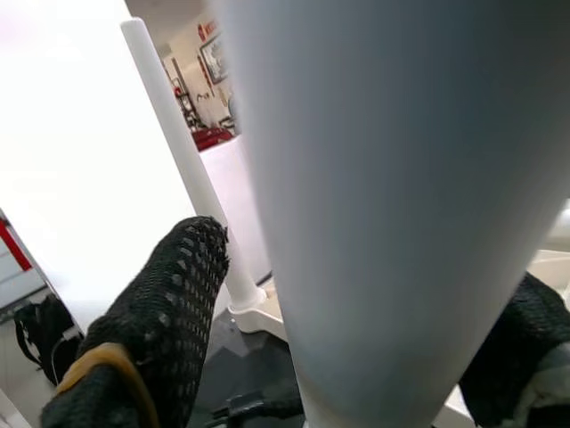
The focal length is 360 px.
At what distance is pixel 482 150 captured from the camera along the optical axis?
34mm

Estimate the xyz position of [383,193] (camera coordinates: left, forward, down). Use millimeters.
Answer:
(-10, 37, -2)

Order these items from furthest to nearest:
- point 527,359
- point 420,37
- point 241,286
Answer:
point 241,286, point 527,359, point 420,37

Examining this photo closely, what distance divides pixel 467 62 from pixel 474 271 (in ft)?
0.09

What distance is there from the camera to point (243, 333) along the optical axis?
46.9 centimetres

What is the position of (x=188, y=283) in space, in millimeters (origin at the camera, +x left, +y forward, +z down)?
(18, 68, 14)

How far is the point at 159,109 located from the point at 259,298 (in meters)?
0.25

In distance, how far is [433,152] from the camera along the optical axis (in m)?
0.03

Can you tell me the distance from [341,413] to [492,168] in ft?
0.18

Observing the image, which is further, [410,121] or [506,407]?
[506,407]

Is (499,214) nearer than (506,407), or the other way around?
(499,214)

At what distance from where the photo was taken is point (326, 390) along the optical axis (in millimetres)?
65

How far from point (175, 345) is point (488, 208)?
5.1cm

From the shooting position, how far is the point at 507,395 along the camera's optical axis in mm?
60

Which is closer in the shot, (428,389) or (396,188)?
(396,188)

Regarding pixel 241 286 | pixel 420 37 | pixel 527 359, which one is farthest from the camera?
pixel 241 286

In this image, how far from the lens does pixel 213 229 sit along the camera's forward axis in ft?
0.30

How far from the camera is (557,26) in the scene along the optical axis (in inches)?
1.16

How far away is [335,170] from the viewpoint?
0.04 m

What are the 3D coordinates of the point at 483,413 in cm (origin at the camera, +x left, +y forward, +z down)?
(-3.7, 6.6, 3.8)

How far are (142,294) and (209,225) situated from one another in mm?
32

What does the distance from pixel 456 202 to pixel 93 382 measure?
0.06 m

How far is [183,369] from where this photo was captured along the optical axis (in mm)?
62
